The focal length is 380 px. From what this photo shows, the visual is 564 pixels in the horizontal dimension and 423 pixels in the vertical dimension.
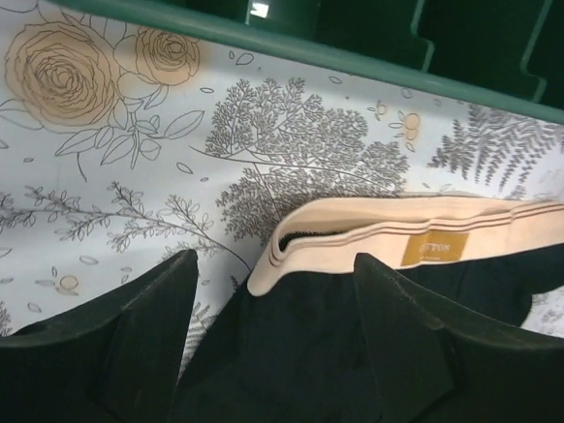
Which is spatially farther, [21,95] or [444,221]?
[444,221]

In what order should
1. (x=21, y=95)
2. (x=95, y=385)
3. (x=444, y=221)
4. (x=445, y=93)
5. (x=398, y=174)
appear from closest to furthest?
(x=95, y=385) < (x=445, y=93) < (x=21, y=95) < (x=398, y=174) < (x=444, y=221)

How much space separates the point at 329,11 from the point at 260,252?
126mm

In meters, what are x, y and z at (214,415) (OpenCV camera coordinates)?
(-0.044, 0.134, 0.246)

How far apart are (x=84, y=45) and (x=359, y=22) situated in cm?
10.6

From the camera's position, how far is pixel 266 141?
19.0 cm

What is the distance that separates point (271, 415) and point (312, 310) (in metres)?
0.09

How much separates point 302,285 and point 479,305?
182 mm

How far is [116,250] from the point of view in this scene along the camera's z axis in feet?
0.59

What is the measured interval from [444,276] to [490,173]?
3.23 inches

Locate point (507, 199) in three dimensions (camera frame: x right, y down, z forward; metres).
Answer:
(0.175, -0.009, 0.294)

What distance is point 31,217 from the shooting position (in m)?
0.16

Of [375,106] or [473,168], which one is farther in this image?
[473,168]

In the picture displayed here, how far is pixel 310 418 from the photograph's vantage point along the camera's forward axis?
0.945 feet

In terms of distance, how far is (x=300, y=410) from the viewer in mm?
280

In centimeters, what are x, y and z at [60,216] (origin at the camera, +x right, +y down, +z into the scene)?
(-9.7, 0.2, 16.4)

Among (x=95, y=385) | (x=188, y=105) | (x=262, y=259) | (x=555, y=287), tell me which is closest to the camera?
(x=95, y=385)

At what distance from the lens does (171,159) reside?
174 mm

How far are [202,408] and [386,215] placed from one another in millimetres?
171

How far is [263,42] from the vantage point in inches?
3.47

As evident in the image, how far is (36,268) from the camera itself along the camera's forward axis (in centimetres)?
16.8

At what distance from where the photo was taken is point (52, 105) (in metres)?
0.15

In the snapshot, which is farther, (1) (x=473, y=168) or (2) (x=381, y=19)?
(1) (x=473, y=168)
